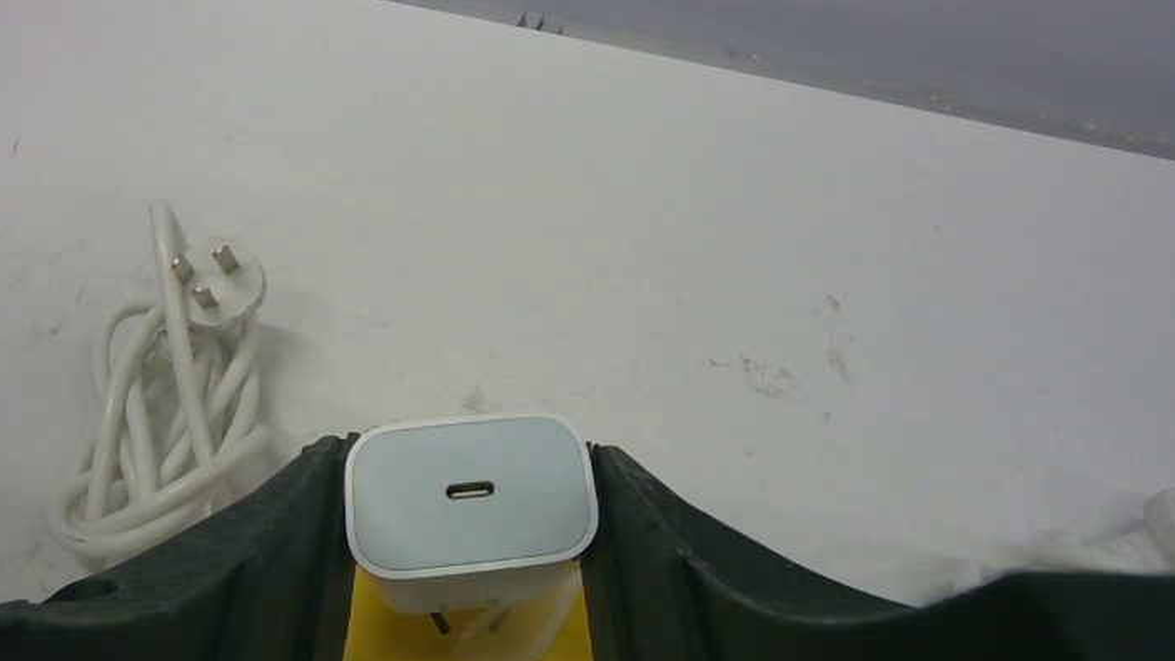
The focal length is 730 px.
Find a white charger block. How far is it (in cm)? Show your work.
Pixel: (471, 493)
Opposite edges: (346, 525), (596, 499)
Size in the image = sqrt((596 - 346)^2 + (525 - 499)^2) = 251 px
Real size ≈ 4.2 cm
Distance from the camera = focal length * real size / size in the image = 730 * 4.2 / 251 = 12.2 cm
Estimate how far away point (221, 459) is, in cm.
24.2
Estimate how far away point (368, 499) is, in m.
0.12
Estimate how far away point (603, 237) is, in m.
0.35
